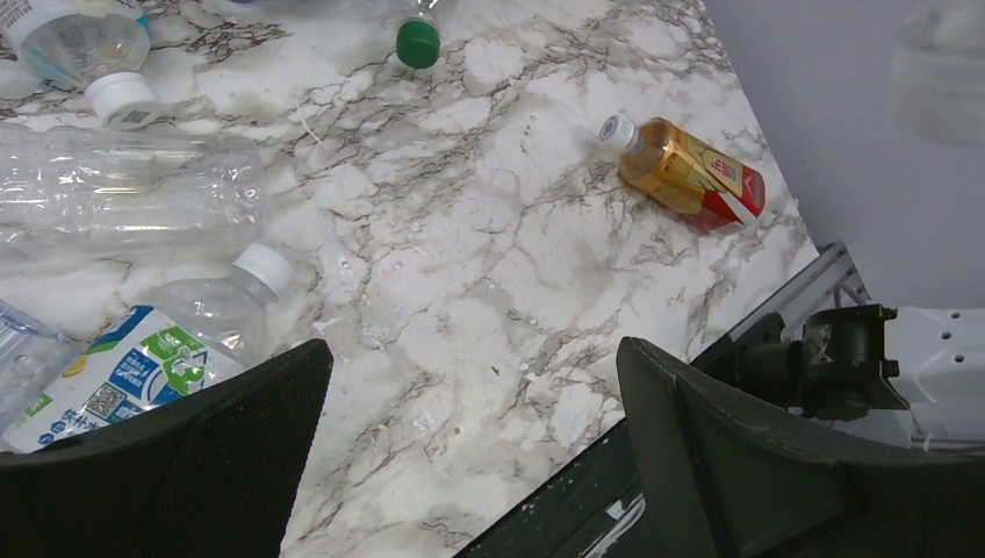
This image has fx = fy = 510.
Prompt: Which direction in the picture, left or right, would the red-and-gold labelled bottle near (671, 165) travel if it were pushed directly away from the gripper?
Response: right

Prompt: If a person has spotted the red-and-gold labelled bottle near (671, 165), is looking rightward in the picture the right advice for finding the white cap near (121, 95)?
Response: no

